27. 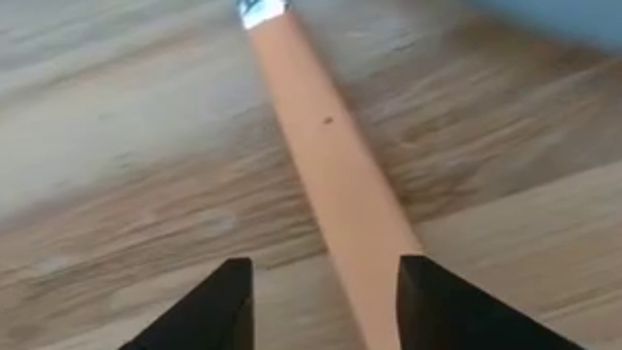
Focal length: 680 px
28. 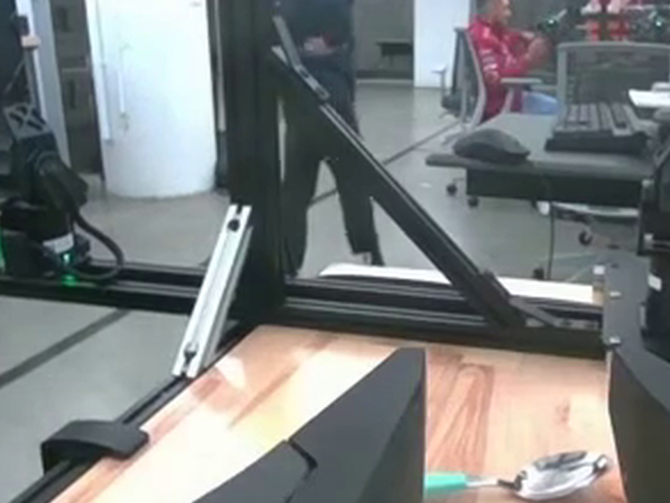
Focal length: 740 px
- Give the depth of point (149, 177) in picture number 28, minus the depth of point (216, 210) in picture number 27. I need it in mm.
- 4350 millimeters
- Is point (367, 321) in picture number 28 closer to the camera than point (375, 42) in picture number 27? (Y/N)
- N
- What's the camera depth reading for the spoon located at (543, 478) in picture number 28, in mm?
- ~420 millimeters
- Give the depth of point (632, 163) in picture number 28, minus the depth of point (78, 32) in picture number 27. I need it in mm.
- 898 millimeters
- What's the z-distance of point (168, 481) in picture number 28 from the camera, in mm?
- ~454 millimeters
